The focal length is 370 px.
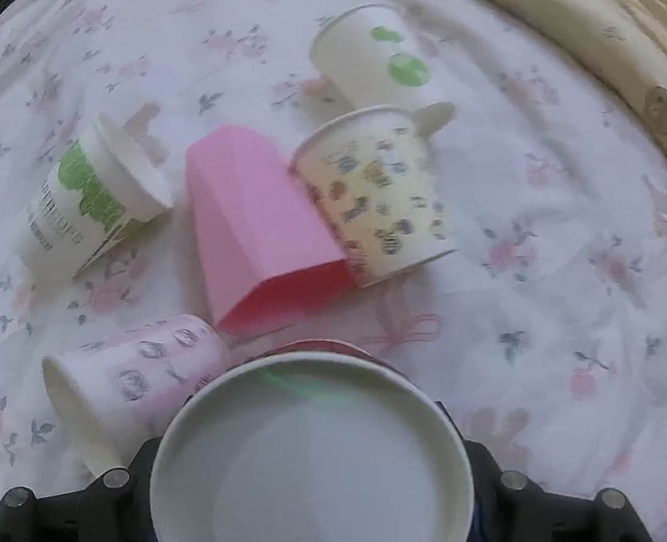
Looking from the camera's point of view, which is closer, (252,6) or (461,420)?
(461,420)

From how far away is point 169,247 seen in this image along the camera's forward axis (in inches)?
7.83

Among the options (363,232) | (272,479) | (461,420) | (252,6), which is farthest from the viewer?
(252,6)

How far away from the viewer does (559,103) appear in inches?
9.55

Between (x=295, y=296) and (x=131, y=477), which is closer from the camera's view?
(x=131, y=477)

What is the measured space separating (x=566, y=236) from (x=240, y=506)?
25.0 centimetres

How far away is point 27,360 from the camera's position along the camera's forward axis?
6.59 inches

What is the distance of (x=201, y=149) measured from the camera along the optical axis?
0.172m

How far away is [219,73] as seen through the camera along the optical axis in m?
0.244

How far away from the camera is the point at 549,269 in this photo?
8.36 inches

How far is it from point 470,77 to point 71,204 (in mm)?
291

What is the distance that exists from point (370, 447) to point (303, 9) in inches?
13.68

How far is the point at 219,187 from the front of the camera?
158 mm

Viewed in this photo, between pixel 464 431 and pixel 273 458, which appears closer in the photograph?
pixel 273 458

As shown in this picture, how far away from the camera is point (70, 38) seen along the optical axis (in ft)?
0.825

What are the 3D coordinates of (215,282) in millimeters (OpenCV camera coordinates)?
(-49, 4, 149)

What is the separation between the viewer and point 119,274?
192mm

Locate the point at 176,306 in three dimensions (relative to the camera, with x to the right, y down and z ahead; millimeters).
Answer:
(-85, 18, 189)

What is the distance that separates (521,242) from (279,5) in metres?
0.289

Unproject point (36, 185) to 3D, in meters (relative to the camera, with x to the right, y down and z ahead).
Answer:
(-0.219, -0.072, 0.207)

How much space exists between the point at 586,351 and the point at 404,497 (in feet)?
0.659

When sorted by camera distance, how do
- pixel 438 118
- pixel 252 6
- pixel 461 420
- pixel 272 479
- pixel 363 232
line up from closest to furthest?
pixel 272 479, pixel 363 232, pixel 461 420, pixel 438 118, pixel 252 6

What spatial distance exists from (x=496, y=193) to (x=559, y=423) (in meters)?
0.152
